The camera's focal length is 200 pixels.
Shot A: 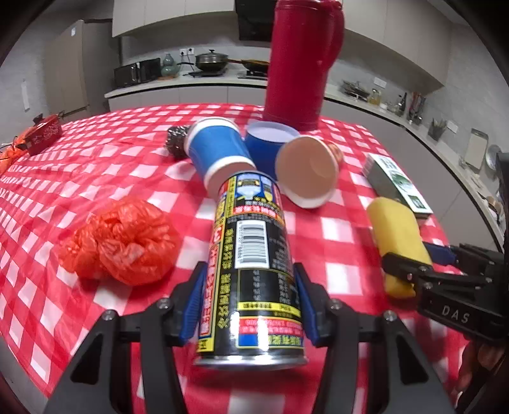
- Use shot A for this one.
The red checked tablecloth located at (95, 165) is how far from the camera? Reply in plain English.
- About 24.6 centimetres from the camera.
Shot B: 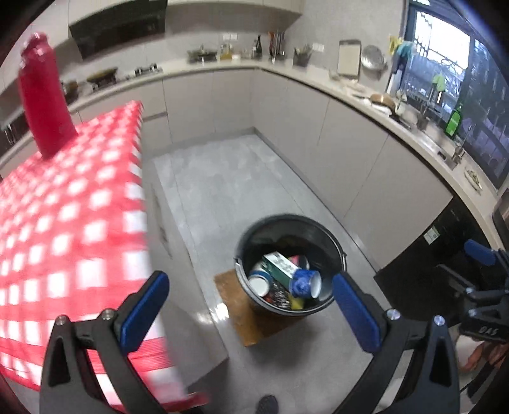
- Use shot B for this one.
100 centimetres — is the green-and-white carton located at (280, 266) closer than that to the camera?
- Yes.
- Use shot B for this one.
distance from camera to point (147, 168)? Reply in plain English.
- That's 40.5 centimetres.
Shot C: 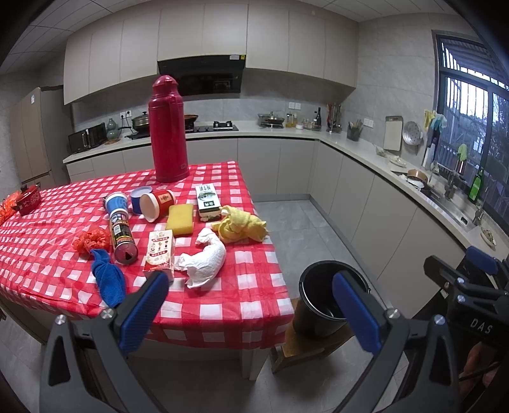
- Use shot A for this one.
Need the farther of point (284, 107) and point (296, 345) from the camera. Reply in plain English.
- My answer is point (284, 107).
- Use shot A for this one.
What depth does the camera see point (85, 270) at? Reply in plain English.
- 10.6 centimetres, roughly.
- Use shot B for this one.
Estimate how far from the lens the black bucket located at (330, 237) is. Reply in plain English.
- The depth is 43.0 centimetres.
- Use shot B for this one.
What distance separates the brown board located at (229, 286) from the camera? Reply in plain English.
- 58.6 centimetres.
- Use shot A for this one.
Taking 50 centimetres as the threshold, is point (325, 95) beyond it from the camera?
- Yes.
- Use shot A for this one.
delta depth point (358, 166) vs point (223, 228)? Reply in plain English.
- Just about 17.6 centimetres.
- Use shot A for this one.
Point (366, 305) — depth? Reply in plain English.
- Close to 13.1 centimetres.
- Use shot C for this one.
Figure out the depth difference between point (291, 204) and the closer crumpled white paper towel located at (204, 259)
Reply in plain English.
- Estimated 194.7 centimetres.
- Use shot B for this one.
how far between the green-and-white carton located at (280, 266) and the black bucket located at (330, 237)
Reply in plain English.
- Around 15.0 centimetres, point to point.
